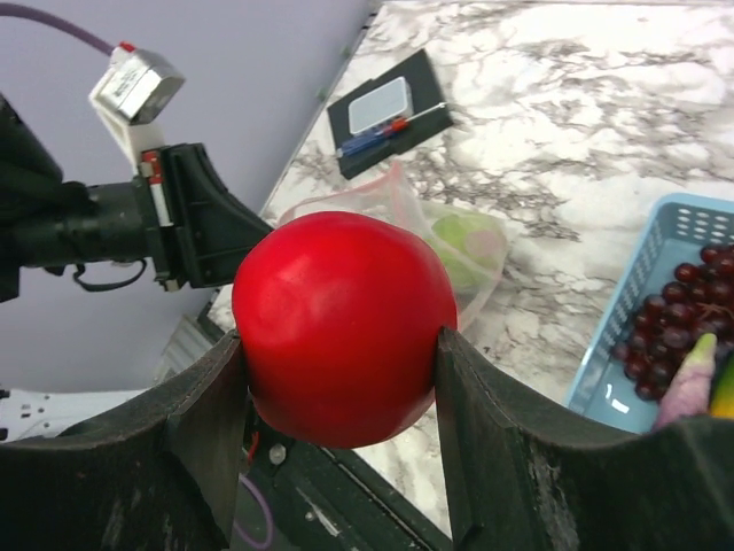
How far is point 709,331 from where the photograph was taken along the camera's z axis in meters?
0.40

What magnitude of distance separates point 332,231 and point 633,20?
2.178 ft

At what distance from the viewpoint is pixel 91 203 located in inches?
12.19

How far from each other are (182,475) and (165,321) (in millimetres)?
883

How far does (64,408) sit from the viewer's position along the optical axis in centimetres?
51.0

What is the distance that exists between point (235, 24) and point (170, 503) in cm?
84.4

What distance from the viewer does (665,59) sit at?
1.790ft

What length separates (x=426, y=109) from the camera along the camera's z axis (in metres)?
0.69

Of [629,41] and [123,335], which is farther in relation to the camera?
[123,335]

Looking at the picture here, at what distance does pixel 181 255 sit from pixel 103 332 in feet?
1.95

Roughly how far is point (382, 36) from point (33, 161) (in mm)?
723

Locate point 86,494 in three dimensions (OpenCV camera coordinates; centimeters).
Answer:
(-3.4, 2.6, 5.3)

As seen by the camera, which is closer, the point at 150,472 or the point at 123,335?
the point at 150,472

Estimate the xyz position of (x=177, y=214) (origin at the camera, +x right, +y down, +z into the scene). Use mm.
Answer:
(-133, -45, 309)

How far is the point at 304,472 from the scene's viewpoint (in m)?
0.64

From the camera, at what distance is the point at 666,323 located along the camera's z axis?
1.404ft

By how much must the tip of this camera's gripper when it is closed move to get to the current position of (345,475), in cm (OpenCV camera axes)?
(-2.8, 24.8, 45.9)

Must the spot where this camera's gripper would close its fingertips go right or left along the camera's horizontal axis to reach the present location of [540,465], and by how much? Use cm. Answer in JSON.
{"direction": "right", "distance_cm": 2.6}

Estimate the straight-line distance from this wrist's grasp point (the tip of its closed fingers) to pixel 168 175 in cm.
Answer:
21.6

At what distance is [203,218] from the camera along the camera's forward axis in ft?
1.06

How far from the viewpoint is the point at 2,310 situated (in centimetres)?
67.4

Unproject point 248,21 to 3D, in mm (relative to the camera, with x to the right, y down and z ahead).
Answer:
(-209, -440, 762)

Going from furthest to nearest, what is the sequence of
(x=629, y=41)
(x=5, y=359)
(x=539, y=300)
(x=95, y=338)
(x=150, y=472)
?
(x=95, y=338), (x=5, y=359), (x=629, y=41), (x=539, y=300), (x=150, y=472)

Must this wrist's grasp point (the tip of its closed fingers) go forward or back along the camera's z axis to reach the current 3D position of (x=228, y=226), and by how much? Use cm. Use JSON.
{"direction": "forward", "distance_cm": 18.1}

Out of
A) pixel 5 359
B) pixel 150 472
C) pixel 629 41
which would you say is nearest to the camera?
pixel 150 472

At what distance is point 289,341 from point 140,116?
0.24m

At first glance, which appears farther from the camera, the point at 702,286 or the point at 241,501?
the point at 702,286
